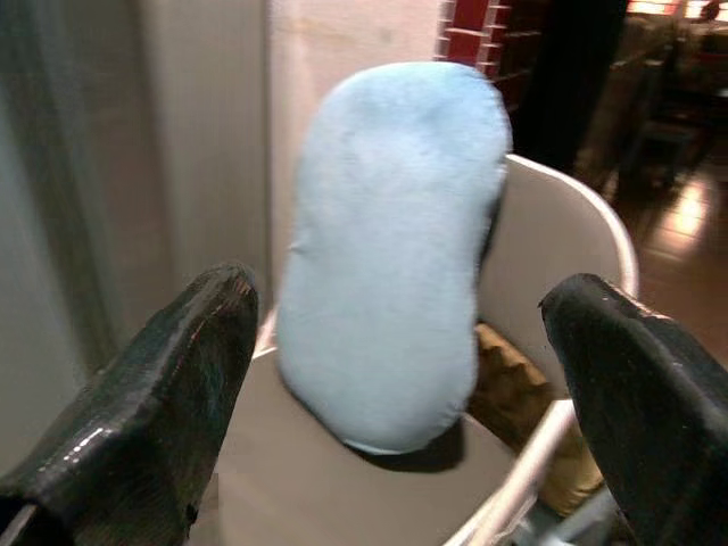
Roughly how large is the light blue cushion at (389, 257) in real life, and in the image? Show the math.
Actual size ≈ 43.3 cm
Edges: (361, 449), (418, 61)
Size in pixels = √((418 - 361)² + (449 - 61)²) = 392 px
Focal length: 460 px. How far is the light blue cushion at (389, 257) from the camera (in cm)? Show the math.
Distance = focal length × actual size / size in pixels = 460 × 43.3 / 392 = 50.8 cm
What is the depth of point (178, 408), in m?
0.07
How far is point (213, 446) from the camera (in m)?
0.08
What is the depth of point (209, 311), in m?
0.08
